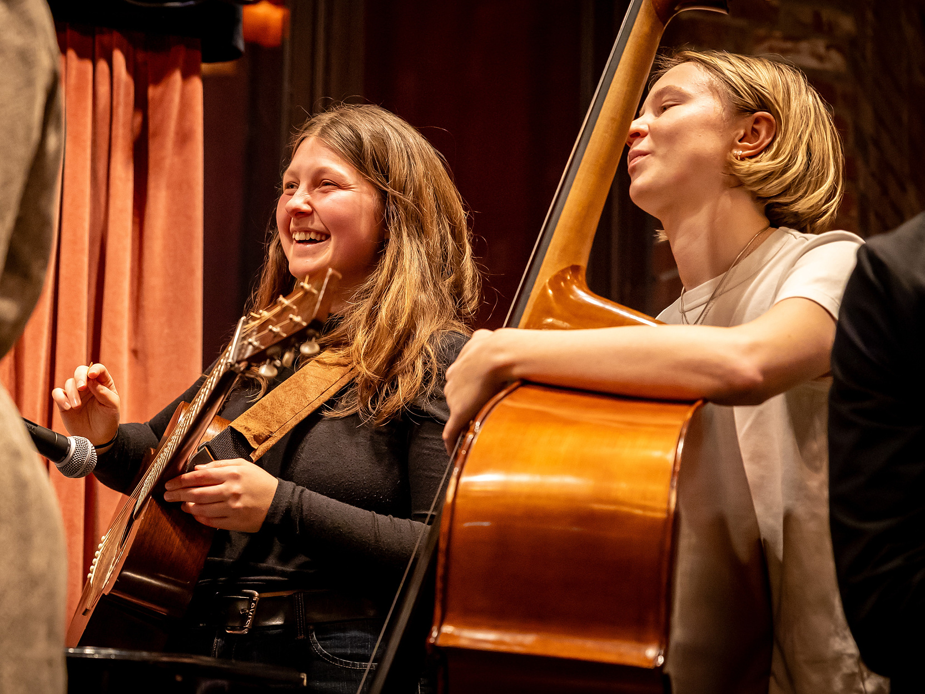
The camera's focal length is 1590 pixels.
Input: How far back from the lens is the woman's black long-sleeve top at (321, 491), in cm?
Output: 193.1
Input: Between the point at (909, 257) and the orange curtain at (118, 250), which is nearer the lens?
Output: point at (909, 257)
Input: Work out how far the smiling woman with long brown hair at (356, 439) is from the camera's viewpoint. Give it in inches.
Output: 76.9
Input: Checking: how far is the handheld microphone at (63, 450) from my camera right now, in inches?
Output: 79.5
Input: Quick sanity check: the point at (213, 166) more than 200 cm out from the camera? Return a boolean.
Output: True
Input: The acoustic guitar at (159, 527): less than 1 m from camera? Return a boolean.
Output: False
